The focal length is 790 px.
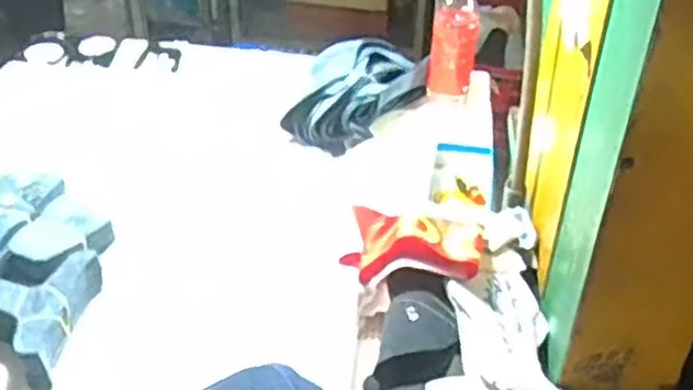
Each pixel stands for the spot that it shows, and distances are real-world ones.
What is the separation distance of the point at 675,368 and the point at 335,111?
56.0 cm

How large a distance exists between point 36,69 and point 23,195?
403 millimetres

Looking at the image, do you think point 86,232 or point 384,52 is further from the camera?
point 384,52

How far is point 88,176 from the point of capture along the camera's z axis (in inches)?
43.24

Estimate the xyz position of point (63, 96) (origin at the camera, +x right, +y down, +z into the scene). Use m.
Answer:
(-0.411, -0.145, 1.201)

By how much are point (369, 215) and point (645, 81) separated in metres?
0.398

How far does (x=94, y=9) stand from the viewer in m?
2.757

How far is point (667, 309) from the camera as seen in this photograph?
0.607m

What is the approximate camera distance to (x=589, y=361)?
0.651m

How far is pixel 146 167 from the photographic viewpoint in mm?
1116

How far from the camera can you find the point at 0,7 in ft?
7.615

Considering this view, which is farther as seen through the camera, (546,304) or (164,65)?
(164,65)

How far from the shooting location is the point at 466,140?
1.088 m

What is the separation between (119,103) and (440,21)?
0.485m

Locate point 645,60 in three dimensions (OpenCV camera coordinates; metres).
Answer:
(0.187, -0.084, 0.481)

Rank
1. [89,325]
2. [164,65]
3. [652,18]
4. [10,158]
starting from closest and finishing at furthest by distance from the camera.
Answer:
[652,18] → [89,325] → [10,158] → [164,65]

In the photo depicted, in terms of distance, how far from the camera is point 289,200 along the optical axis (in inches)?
41.08

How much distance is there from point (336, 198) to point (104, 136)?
0.364 meters

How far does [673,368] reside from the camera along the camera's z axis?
63.3cm

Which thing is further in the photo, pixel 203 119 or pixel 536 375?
pixel 203 119

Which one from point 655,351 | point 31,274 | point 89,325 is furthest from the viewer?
point 89,325

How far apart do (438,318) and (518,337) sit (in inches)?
2.91

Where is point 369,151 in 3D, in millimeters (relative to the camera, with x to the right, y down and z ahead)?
(31, -58, 1053)
